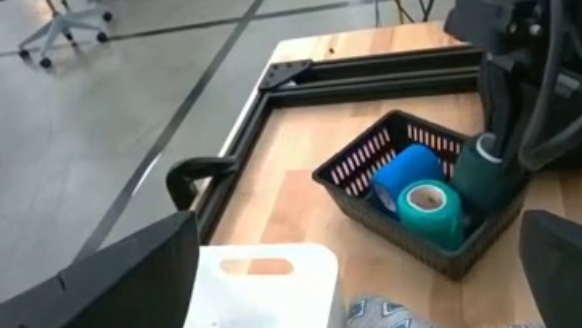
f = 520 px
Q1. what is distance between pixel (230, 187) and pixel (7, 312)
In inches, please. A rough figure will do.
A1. 19

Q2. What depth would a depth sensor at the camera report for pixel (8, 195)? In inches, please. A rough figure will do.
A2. 90

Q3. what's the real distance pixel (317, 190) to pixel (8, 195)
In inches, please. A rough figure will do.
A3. 85

